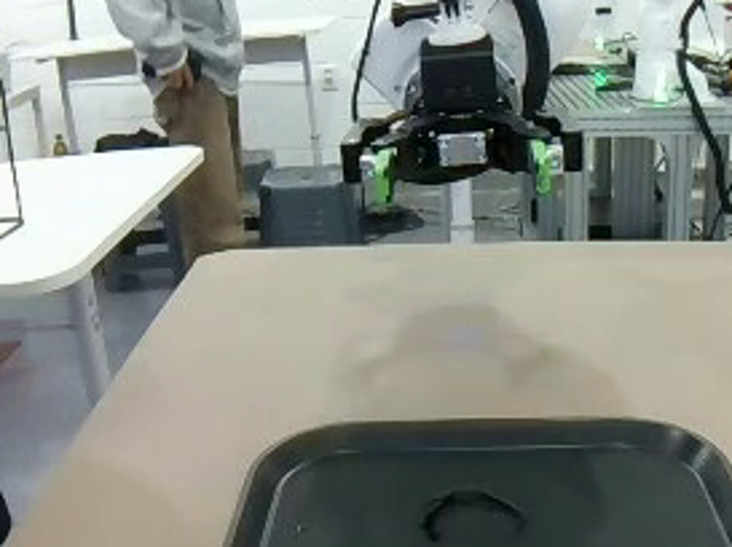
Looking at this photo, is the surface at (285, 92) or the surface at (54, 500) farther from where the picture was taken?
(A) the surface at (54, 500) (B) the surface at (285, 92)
B
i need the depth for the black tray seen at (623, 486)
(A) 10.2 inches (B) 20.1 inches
B
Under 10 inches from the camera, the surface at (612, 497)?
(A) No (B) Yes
A
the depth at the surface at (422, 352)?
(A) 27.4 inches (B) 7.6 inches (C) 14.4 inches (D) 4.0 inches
A
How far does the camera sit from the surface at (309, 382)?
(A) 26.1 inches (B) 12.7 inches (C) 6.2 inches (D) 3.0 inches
A
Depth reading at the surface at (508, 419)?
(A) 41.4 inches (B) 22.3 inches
B
